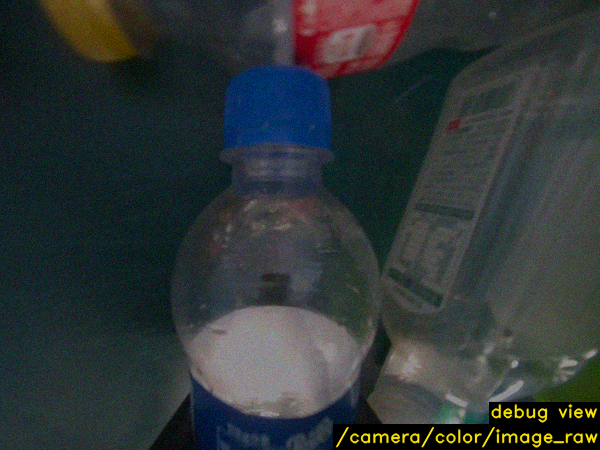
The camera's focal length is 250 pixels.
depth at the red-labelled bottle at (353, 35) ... 6.8 centimeters
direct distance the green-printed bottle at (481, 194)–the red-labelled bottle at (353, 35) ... 5.9 centimeters
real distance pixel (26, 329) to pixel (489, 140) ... 17.9 centimeters
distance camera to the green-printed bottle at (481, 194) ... 8.7 centimeters
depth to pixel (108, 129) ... 8.8 centimeters
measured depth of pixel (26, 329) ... 8.5 centimeters
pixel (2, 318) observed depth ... 8.3 centimeters
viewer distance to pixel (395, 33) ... 7.2 centimeters
